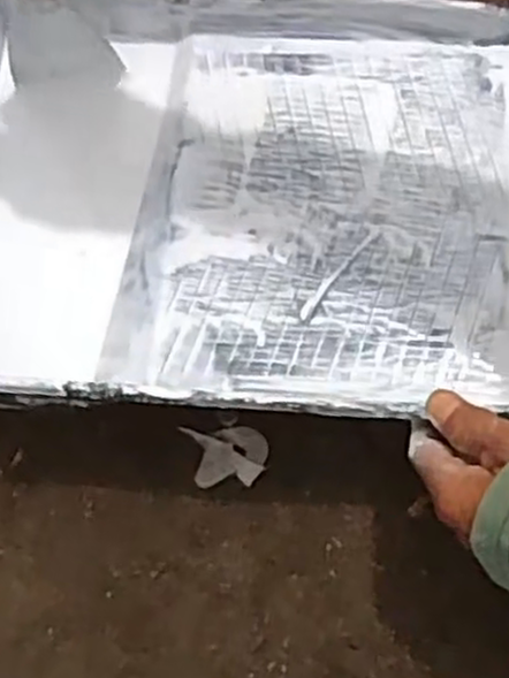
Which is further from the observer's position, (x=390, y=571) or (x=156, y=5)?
(x=156, y=5)

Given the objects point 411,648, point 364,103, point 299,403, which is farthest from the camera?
point 364,103

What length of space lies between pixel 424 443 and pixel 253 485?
124mm

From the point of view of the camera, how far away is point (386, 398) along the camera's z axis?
460mm

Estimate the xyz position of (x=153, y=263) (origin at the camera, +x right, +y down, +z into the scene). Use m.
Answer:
(-0.059, -0.044, 0.513)

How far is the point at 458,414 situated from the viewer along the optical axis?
0.409m

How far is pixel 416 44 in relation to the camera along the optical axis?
55.4cm

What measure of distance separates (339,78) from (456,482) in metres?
0.281

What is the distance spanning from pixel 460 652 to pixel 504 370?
163 mm

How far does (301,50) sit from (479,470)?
0.308m

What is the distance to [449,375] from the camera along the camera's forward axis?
0.461 m

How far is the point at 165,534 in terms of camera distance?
502mm

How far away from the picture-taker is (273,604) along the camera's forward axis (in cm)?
48.6

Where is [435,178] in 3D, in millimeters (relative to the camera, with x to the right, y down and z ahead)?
(107, -94, 511)

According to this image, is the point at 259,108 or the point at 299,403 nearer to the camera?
the point at 299,403

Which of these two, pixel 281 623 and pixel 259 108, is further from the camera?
pixel 259 108

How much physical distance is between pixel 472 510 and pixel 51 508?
0.855 ft

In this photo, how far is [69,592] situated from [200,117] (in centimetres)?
29.8

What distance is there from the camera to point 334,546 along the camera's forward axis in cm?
49.6

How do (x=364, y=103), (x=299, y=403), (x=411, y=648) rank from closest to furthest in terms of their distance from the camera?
(x=299, y=403)
(x=411, y=648)
(x=364, y=103)

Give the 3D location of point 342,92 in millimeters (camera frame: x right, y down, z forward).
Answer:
(55, -152, 543)

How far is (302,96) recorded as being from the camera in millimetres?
546

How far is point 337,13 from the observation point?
1.801ft
